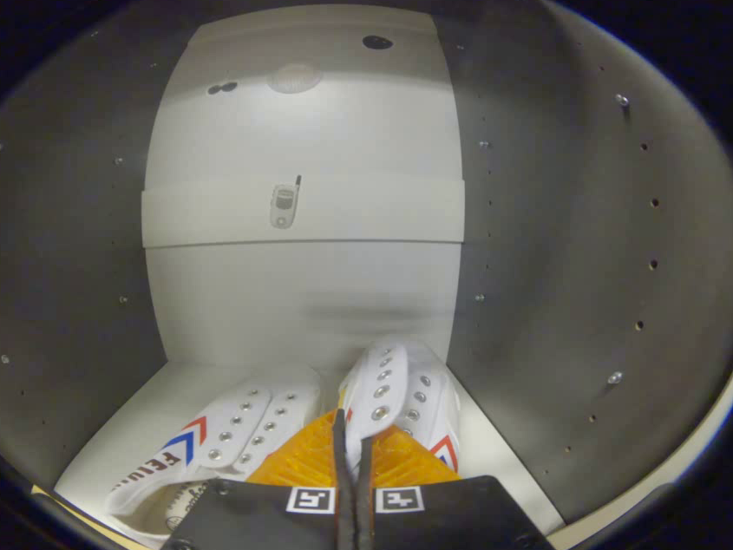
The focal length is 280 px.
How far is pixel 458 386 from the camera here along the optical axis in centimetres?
25.7

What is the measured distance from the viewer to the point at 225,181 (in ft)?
0.770

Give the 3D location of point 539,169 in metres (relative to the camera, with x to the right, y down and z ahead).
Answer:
(0.109, -0.079, 0.144)

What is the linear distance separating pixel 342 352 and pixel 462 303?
0.443ft

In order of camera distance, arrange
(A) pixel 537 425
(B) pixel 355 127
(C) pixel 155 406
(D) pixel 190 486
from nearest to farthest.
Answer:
(D) pixel 190 486, (A) pixel 537 425, (C) pixel 155 406, (B) pixel 355 127

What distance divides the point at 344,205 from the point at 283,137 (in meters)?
0.099

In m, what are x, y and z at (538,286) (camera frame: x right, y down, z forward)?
(0.109, 0.006, 0.156)

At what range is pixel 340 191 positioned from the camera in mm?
250

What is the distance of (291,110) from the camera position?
22.9cm

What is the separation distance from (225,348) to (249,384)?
92 millimetres

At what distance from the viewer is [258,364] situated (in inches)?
10.80

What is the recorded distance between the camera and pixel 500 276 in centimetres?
20.2

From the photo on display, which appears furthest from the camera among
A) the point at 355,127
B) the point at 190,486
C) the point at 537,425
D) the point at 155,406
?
the point at 355,127

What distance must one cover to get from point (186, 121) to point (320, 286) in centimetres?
25.7

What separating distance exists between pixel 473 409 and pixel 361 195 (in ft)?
0.804

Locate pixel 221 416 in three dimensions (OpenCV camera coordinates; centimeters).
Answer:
(-9.5, 10.5, 14.6)

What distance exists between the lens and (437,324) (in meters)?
0.287

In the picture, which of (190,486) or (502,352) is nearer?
(190,486)

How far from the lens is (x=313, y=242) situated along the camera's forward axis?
0.841 ft

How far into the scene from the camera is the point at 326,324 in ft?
0.896

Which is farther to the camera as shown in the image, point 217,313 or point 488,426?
point 217,313

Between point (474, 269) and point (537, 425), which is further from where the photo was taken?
point (474, 269)

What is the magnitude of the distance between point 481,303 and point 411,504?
20.7 cm
